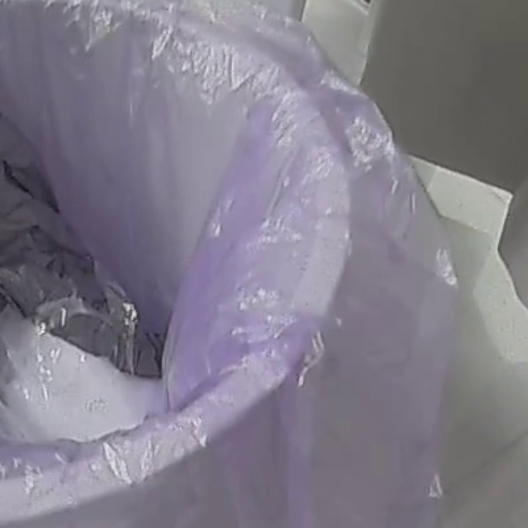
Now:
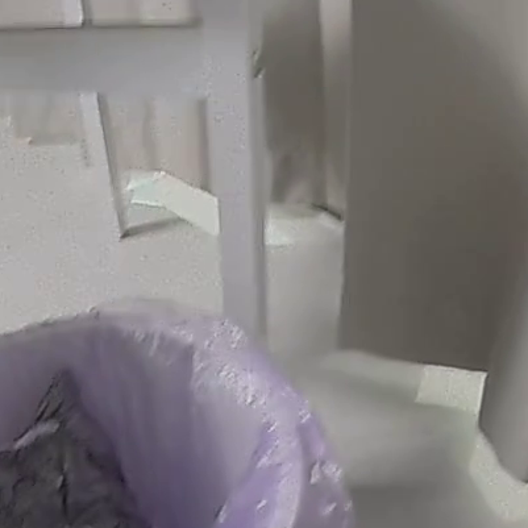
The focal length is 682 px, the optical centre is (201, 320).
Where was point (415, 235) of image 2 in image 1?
[472, 7]
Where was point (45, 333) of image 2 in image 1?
out of view
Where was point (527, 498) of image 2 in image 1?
out of view
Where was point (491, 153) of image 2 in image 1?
out of view
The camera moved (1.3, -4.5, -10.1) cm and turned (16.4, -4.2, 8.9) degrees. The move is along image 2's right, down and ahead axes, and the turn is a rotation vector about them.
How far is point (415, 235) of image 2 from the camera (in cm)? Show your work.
In image 1: (472, 7)
Lens distortion: too large to triangulate
Estimated depth ≈ 57.2 cm
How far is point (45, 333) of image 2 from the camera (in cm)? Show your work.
In image 1: out of view, so can't triangulate
Estimated depth ≈ 39.7 cm
